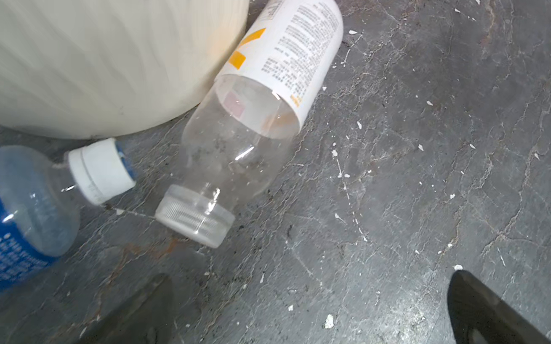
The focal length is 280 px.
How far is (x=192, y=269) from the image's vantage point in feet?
0.653

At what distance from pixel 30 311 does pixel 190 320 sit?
84 mm

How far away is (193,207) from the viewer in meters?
0.158

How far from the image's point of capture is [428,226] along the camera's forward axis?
0.741 ft

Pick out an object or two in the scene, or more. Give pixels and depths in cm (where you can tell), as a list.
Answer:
- clear white-labelled plastic bottle [259,89]
- cream ribbed bin [62,2]: 10.4 cm

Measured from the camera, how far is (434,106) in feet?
0.855

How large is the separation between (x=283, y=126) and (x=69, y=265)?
0.485 feet

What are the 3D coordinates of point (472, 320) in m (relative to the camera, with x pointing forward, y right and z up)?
(0.082, 0.058, -0.040)

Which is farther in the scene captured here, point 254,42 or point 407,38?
point 407,38

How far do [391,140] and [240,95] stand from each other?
14.9 cm

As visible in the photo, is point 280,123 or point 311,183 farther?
point 311,183

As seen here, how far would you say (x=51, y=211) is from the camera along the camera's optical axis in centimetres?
15.8

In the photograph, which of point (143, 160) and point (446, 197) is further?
point (446, 197)

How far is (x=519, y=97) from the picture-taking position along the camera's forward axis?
281 millimetres

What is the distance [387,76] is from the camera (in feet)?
0.863

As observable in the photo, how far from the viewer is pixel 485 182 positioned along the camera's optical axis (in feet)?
0.801

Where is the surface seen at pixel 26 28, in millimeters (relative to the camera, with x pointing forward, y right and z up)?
(110, -90, 50)

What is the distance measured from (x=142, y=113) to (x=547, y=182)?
0.366 metres
